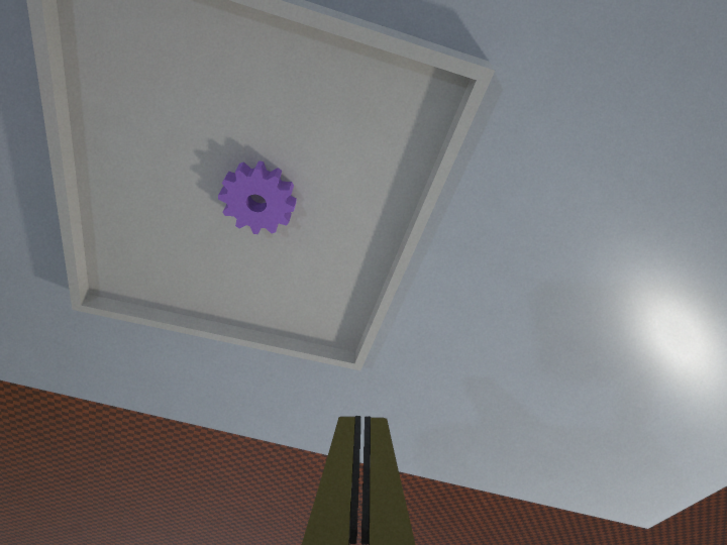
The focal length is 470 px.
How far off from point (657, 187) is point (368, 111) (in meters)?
0.128

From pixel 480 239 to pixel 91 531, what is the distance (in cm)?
257.2

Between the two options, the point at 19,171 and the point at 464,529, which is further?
the point at 464,529

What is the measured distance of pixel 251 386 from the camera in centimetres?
29.4

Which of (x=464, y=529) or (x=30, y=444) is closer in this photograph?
(x=30, y=444)

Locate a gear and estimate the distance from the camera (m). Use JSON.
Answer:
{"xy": [262, 187], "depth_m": 0.193}

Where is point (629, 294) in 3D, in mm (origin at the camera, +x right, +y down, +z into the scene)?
(135, 11, 237)

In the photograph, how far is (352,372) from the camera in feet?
0.927

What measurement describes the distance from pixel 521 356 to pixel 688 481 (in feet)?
0.673

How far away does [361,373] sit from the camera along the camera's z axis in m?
0.283

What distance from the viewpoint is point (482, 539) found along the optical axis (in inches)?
80.02

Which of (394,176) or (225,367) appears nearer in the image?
(394,176)

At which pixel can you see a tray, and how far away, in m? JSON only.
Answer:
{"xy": [219, 108], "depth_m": 0.180}

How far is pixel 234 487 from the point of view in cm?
180.8

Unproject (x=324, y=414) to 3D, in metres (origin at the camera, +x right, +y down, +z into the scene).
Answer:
(-0.026, 0.095, 0.310)

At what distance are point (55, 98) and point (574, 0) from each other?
18.7 centimetres

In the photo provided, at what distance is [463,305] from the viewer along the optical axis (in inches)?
9.65

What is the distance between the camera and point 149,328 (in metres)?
0.264

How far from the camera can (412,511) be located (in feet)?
6.183
